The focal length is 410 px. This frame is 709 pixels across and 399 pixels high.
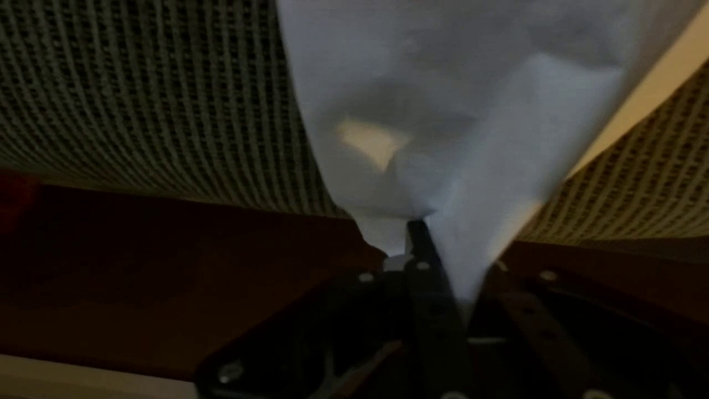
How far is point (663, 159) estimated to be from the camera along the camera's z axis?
0.463 ft

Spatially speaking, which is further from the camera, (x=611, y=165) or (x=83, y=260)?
(x=83, y=260)

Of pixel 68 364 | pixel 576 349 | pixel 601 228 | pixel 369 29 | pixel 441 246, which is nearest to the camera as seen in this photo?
pixel 576 349

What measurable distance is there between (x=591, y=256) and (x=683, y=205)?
0.673 feet

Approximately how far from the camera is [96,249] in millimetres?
401

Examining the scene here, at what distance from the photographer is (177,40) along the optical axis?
0.128 m

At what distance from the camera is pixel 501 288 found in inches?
4.45

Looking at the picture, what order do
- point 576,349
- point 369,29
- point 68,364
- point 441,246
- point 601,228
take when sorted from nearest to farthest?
point 576,349, point 369,29, point 441,246, point 601,228, point 68,364

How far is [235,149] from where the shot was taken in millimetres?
152

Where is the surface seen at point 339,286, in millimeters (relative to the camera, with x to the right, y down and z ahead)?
(-5, 24, 116)

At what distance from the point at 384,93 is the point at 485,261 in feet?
0.201

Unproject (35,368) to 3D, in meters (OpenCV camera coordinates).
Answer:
(-0.314, 0.163, 0.398)

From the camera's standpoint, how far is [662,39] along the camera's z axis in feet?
0.363

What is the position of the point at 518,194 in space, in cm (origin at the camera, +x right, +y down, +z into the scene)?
(5.0, -0.2, 12.5)

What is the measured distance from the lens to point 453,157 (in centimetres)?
13.6

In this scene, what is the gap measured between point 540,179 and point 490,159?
0.016m

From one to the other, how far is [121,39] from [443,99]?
0.336 feet

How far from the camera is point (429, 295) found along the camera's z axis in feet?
0.344

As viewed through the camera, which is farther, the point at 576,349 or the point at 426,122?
the point at 426,122

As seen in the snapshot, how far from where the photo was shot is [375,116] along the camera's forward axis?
0.135m

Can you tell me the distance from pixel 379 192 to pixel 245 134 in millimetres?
53

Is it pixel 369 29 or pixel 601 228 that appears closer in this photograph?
pixel 369 29

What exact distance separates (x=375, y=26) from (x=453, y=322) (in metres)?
0.084
